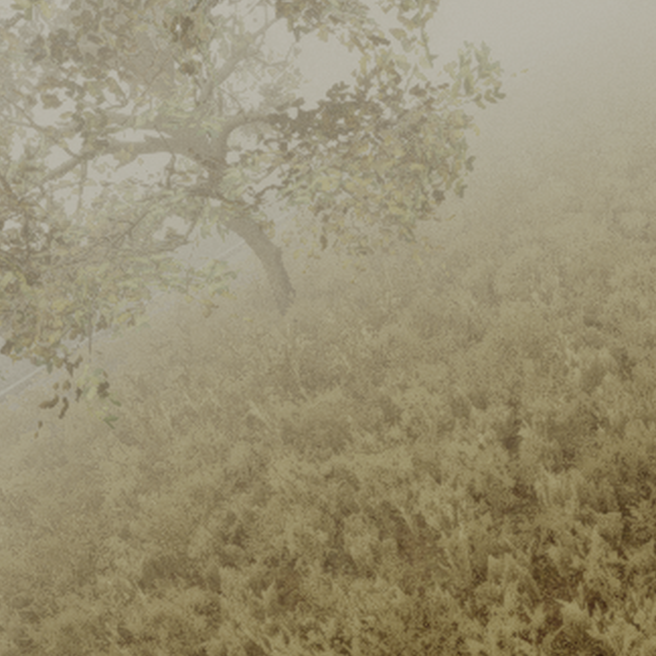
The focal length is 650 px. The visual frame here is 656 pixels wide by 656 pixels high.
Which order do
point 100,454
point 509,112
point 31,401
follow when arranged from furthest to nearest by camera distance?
point 509,112 > point 31,401 > point 100,454

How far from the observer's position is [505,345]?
6.43m

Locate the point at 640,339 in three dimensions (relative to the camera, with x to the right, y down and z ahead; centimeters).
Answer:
(286, 11, 572)

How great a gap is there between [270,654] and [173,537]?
1735mm

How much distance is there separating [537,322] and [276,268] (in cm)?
554

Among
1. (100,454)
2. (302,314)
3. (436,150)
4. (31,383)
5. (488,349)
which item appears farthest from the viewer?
(31,383)

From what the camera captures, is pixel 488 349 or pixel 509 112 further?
pixel 509 112

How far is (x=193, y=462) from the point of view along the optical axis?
6.74m

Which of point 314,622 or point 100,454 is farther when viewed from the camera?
point 100,454

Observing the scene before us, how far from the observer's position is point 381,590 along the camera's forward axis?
439cm

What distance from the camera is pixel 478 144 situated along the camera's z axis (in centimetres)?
1816

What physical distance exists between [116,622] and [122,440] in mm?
4369

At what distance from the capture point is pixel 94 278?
703cm

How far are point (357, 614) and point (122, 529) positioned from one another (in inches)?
136

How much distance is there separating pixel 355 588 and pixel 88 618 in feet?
7.26

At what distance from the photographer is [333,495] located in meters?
5.71

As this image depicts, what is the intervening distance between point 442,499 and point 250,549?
1.87 m

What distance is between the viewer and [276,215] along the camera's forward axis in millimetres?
20353

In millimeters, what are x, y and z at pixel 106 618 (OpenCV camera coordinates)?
(-1828, 2427, 5381)

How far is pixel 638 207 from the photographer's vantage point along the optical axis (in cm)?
908

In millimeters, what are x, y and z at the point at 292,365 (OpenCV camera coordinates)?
(-403, 468, 7793)

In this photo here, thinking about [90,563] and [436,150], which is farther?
[436,150]

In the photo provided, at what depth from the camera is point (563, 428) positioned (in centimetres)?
540
